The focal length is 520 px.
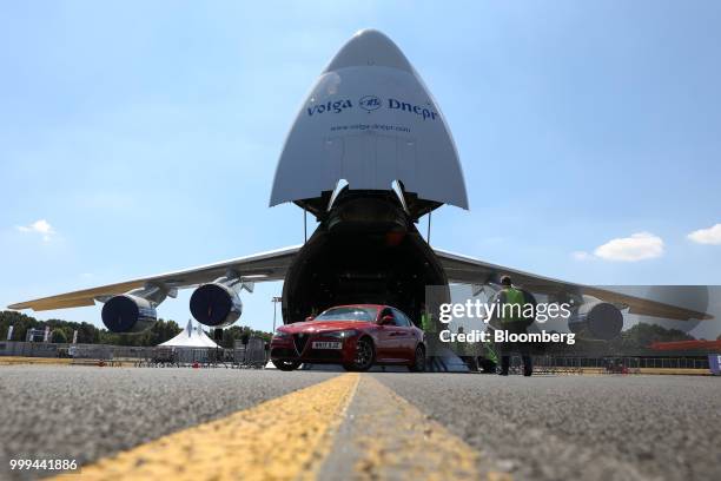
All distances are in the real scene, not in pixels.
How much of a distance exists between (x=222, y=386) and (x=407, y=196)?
10295 mm

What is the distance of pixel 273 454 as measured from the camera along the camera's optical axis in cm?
128

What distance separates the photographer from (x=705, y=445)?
1.65 metres

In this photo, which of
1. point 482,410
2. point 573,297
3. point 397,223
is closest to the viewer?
point 482,410

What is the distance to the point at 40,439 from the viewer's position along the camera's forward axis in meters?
1.47

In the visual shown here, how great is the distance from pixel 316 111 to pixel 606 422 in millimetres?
12420

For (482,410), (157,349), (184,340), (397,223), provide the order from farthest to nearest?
1. (184,340)
2. (157,349)
3. (397,223)
4. (482,410)

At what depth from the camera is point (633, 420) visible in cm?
229

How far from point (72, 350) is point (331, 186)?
18.7 meters

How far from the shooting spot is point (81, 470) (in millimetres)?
1110

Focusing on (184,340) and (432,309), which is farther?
(184,340)

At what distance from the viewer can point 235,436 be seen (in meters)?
1.55

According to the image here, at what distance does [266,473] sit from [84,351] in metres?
27.1

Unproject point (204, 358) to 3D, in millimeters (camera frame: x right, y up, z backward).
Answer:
(-8081, -6129, -26938)

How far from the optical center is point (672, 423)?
2203mm

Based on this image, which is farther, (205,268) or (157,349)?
(157,349)

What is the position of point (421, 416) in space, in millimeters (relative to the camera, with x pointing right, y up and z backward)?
(255, -739, -2184)

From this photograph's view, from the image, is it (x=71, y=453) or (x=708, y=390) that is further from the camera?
(x=708, y=390)

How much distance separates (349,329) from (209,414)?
6017mm

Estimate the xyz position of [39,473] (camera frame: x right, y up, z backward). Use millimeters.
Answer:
(-687, -498, -1113)

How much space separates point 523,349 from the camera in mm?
8734

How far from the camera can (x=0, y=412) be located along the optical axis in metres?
2.08

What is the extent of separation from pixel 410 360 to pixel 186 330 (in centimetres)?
2813
